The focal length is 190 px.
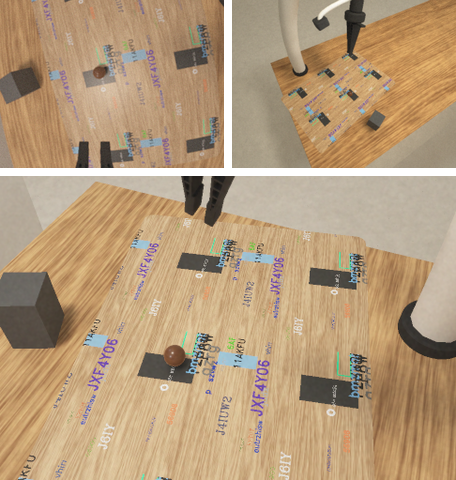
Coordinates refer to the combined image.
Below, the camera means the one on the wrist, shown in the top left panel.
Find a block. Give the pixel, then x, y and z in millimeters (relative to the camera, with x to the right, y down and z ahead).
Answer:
(17, 85), at (-199, 1, 365)

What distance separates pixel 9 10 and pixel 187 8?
0.43 meters

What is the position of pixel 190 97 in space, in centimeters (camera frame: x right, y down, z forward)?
(16.7, 2.7, 37.5)

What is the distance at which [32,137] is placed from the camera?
0.48 m

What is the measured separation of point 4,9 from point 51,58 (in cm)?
20.0

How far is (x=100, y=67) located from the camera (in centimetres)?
38.1

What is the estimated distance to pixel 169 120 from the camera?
15.51 inches

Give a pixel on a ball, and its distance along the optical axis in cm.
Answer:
[99, 72], 37.5 cm

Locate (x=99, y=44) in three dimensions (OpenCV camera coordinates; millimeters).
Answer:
(-27, -82, 390)

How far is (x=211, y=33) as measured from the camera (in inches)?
13.37

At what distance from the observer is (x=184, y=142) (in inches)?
15.66

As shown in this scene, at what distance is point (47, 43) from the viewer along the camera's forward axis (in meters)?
0.41

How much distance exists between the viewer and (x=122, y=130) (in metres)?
0.42

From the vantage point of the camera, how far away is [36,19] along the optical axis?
1.329 feet
